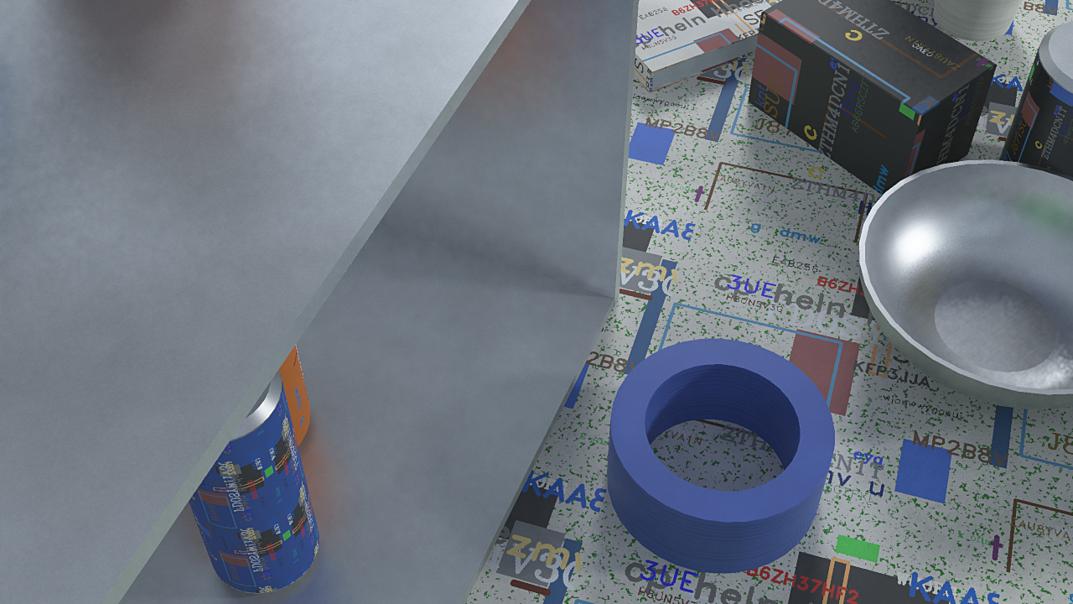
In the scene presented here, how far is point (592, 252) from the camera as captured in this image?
74.8cm

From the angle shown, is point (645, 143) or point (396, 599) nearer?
point (396, 599)

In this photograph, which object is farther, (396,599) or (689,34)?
(689,34)

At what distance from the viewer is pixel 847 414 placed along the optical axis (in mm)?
725

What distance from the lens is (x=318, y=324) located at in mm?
757

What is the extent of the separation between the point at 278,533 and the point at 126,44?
0.819ft

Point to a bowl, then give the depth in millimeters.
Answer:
[977,278], 782 millimeters

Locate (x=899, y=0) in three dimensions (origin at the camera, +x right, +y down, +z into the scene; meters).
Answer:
(0.258, -0.214, 0.959)

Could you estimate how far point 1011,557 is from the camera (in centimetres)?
66.9

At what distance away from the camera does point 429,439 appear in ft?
2.32

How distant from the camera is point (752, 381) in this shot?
689mm

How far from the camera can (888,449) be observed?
2.332 ft

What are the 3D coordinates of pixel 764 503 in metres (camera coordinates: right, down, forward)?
(0.107, 0.095, 0.633)

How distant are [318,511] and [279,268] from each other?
315 mm

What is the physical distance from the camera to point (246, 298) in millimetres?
380

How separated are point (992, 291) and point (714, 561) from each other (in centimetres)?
25.1

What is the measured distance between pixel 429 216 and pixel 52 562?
47.3cm
